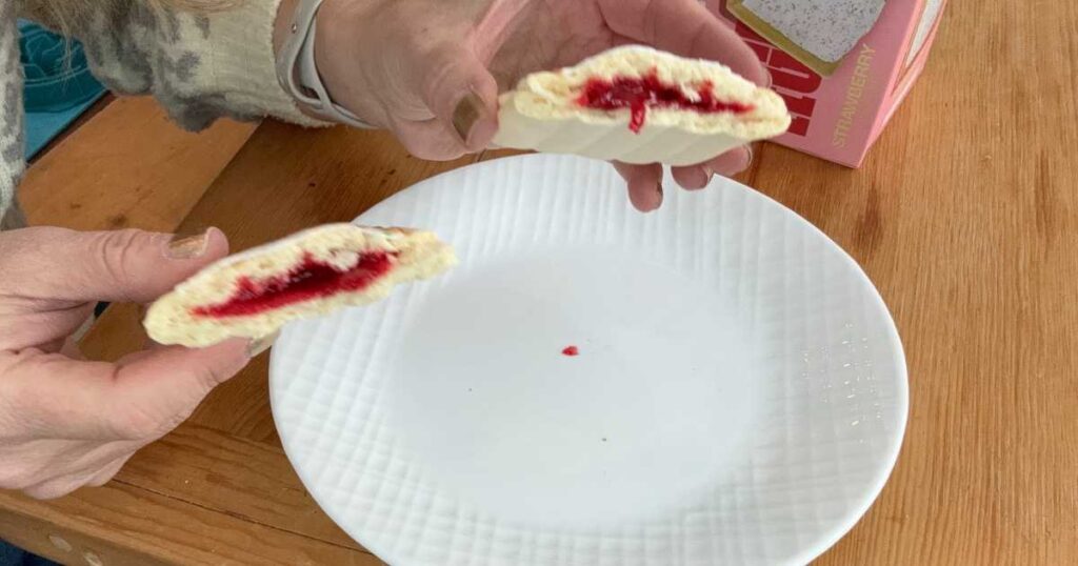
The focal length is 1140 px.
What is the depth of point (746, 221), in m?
0.415
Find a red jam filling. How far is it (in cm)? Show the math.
Position in the image: (299, 286)
Opposite edges: (191, 311), (394, 258)
Apparent size = √((394 - 191)² + (311 - 258)²) = 210 px
True size ≈ 5.8 cm
Distance from the camera = focal length × true size / apparent size = 1140 × 5.8 / 210 = 31.5 cm
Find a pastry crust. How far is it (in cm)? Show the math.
Position in the image: (277, 263)
Opposite edges: (143, 321), (445, 244)
Apparent size = √((445 - 143)² + (321 - 244)²) = 312 px
True size ≈ 8.4 cm
Distance from the camera = focal length × true size / apparent size = 1140 × 8.4 / 312 = 30.7 cm
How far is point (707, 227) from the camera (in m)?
0.420
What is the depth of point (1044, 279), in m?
0.407
